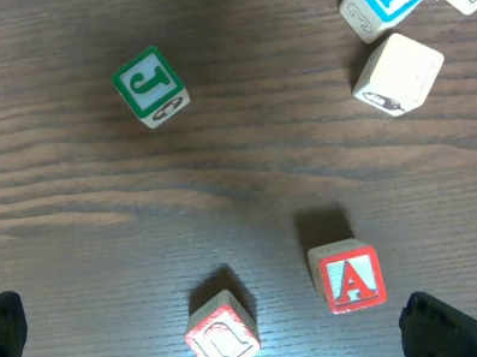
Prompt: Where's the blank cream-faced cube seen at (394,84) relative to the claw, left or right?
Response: right

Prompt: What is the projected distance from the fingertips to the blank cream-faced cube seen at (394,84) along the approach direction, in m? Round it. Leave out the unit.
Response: 0.13

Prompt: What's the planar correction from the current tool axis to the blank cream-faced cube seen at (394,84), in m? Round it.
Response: 0.10 right, then 0.03 up

